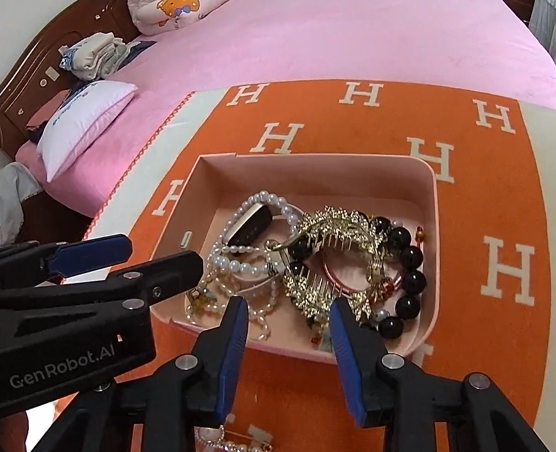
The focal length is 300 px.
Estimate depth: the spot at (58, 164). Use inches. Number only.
26.2
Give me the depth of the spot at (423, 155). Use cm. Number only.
22.3
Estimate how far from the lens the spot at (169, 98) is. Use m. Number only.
0.721
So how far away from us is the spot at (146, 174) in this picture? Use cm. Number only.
32.3
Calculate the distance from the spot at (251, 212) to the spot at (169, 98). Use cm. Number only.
68.0
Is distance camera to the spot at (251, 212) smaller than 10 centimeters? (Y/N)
N
